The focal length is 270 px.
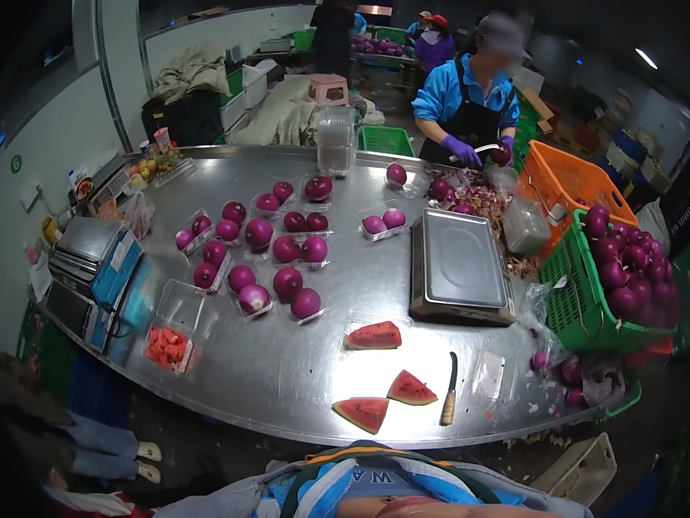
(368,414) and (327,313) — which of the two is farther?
(327,313)

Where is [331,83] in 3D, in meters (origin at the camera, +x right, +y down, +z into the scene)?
(-0.142, -1.334, 1.717)

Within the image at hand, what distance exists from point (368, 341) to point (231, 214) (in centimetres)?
60.8

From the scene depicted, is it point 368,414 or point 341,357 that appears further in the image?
point 341,357

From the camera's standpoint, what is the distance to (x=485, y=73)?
2.477ft

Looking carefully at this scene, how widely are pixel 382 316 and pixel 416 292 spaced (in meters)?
0.118

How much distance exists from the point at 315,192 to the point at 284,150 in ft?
1.246

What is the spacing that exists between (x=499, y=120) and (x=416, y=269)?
0.805 m

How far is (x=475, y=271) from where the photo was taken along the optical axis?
2.336 feet

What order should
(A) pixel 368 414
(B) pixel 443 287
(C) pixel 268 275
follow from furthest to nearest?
1. (C) pixel 268 275
2. (B) pixel 443 287
3. (A) pixel 368 414

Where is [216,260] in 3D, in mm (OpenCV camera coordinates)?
(-394, 7, 745)

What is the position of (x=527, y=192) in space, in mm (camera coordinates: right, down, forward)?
(798, -293, 941)

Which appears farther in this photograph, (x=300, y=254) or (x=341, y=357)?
(x=300, y=254)

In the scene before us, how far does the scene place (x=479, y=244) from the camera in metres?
0.754

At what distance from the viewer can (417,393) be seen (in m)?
0.565

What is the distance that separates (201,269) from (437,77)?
1.120 m

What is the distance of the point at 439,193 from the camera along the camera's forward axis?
994 mm

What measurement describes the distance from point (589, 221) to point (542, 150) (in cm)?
54.7

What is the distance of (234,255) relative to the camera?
82.4 cm

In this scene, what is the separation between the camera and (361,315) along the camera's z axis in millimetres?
731

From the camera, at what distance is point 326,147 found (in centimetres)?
96.3

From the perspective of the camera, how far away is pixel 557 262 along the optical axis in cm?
70.7

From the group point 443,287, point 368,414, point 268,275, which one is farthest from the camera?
point 268,275
